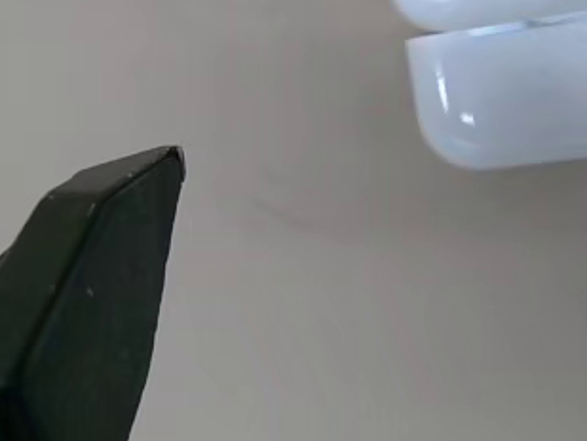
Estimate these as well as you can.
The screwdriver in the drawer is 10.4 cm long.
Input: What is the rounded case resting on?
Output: On a plain grey surface
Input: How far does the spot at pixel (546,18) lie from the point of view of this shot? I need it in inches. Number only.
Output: 5.5
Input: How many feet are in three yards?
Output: 9 feet
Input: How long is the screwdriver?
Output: 10.4 cm
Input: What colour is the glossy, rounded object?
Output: White
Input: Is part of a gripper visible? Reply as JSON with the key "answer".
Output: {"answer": "yes"}
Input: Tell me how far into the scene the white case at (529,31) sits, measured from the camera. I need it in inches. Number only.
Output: 5.6
